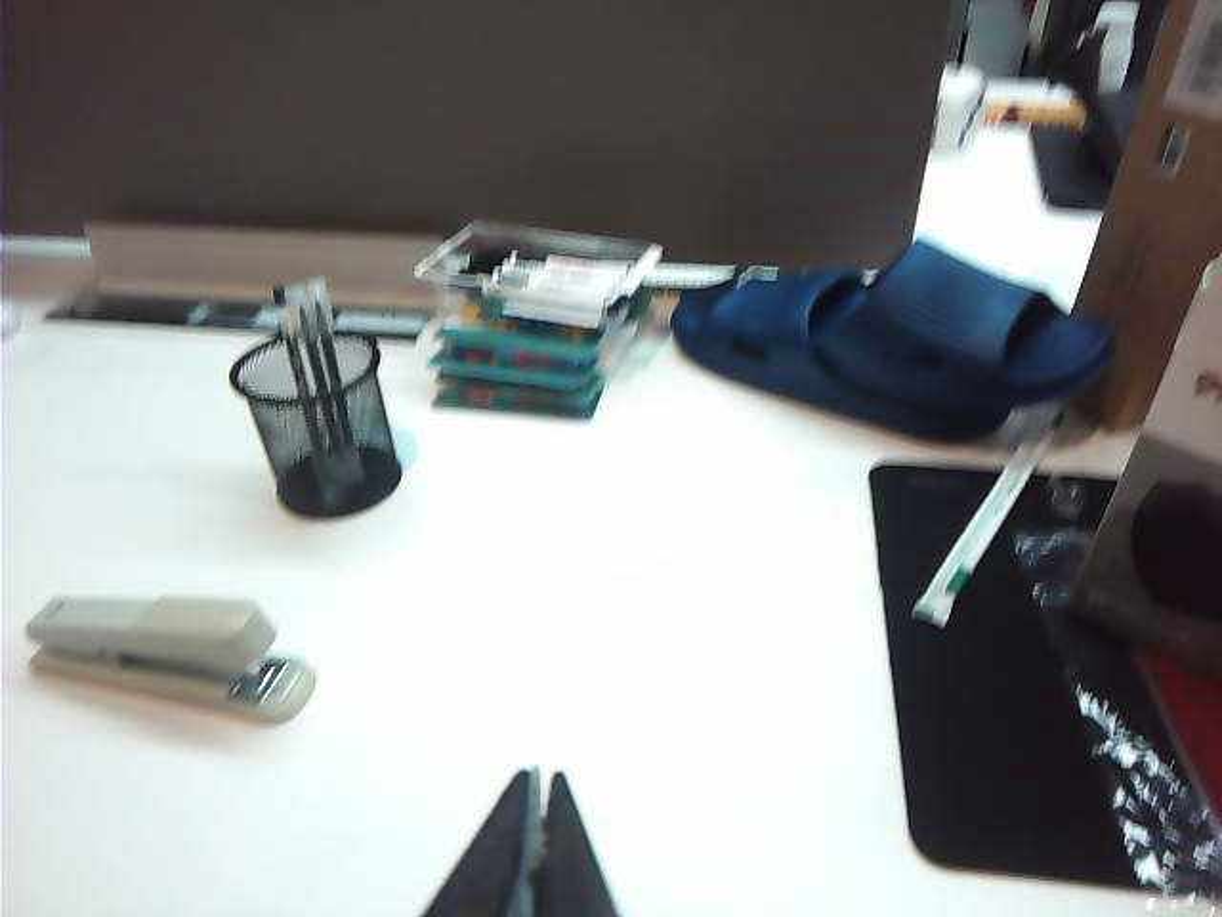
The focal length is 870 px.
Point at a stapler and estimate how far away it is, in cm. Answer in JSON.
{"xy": [168, 658], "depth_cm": 46.6}
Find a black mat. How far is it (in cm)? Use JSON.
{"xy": [1012, 669], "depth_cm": 45.1}
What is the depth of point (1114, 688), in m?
0.44
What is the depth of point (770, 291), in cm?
67.7
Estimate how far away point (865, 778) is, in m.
0.41
